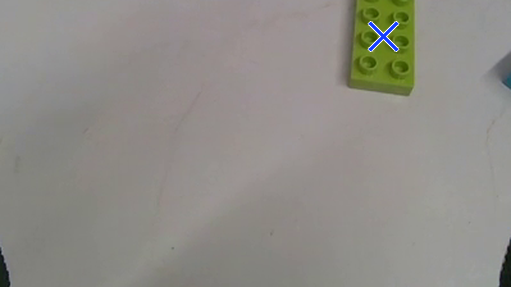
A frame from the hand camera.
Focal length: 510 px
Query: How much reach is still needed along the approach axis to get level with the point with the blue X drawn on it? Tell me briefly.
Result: Something like 17.9 centimeters.
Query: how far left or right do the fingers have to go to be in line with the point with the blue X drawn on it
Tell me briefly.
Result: Roughly 7.2 centimeters right for the point with the blue X drawn on it.
